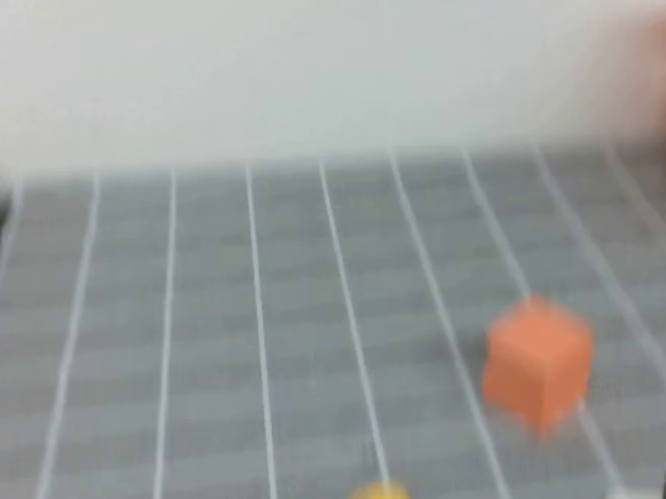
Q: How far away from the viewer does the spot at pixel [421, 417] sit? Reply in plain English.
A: The depth of the spot at pixel [421, 417] is 413 mm.
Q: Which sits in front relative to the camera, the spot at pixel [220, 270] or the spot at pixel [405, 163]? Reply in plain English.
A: Of the spot at pixel [220, 270] and the spot at pixel [405, 163], nearest the camera position is the spot at pixel [220, 270].
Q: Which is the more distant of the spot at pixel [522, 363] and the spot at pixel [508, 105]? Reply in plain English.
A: When the spot at pixel [522, 363] and the spot at pixel [508, 105] are compared by camera distance, the farther is the spot at pixel [508, 105].
